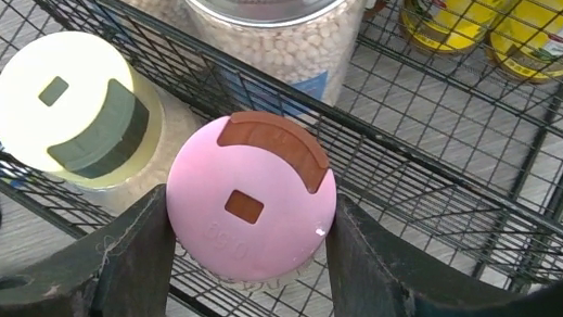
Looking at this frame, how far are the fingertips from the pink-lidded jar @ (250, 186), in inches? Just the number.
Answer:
1
